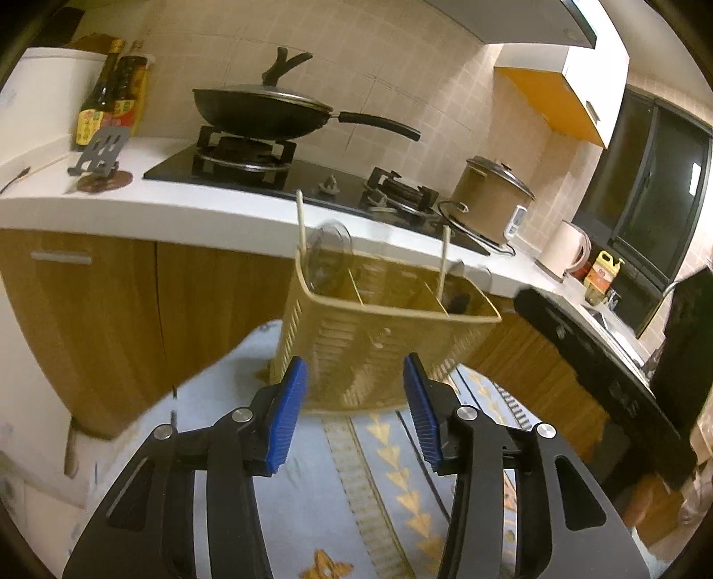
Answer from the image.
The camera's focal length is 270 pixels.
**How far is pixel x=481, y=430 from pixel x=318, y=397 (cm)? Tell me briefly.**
The estimated distance from pixel x=318, y=397 to pixel x=481, y=430 is 18.8 centimeters.

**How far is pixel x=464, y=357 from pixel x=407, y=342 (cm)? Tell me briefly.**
The estimated distance from pixel x=407, y=342 to pixel x=464, y=357 is 8.7 centimeters.

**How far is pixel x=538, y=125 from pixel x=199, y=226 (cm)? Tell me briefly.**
The estimated distance from pixel x=199, y=226 to pixel x=538, y=125 is 146.2 centimeters.

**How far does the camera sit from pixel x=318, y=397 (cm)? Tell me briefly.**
The camera is separated from pixel x=318, y=397 by 23.1 centimeters.

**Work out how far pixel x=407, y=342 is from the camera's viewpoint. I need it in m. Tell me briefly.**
Seen from the camera, pixel x=407, y=342 lies at a depth of 0.203 meters.

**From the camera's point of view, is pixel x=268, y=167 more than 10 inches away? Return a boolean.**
true

